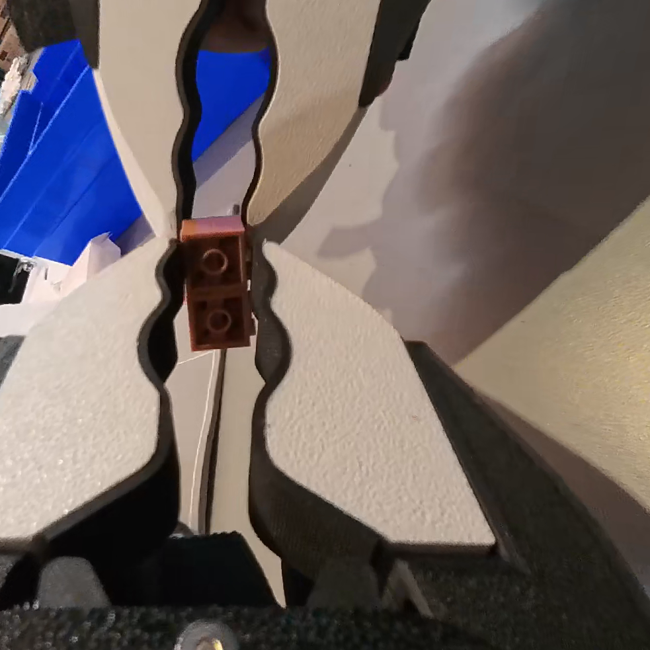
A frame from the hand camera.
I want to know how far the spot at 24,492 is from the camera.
6.2 cm
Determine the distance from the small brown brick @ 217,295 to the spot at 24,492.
7.5 cm
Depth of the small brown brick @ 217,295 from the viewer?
13.1 cm
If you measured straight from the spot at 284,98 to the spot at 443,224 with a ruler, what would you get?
9.7 cm
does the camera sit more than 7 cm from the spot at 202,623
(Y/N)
N
